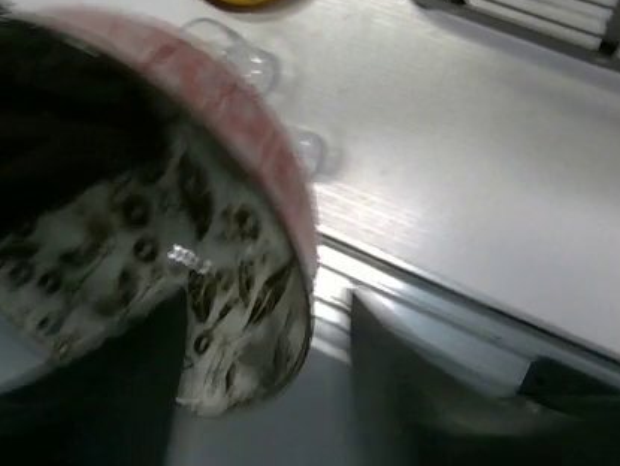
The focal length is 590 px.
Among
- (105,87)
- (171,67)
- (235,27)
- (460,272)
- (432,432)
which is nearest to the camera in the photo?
(432,432)

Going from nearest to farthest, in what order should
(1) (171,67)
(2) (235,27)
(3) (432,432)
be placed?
(3) (432,432), (1) (171,67), (2) (235,27)

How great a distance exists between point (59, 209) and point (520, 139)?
34.4cm

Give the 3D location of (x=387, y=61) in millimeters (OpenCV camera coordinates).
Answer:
(61, -134, 461)

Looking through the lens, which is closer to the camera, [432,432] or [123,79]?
[432,432]

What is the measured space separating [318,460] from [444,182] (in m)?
0.268

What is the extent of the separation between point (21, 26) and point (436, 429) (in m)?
0.108

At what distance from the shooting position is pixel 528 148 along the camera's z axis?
1.402 feet

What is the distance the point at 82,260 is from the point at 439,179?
0.325 meters

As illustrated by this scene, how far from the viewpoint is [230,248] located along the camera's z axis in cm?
18.0

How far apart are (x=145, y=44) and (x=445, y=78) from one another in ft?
1.206

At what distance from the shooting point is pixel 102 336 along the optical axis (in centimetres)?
18.0

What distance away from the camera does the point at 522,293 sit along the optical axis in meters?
0.441

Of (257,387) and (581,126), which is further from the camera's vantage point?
(581,126)

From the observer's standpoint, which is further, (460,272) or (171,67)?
(460,272)

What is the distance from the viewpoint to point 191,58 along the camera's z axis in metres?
0.117

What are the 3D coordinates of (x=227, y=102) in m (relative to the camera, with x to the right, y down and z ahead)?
(-0.016, -0.026, 0.115)

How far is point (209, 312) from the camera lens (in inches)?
7.10

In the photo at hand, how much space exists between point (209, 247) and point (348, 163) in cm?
31.3

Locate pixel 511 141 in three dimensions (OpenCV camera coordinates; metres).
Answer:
(0.147, -0.067, 0.432)

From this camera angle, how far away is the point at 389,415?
8.7 cm

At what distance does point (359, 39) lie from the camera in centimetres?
46.8

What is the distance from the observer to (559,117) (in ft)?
1.367
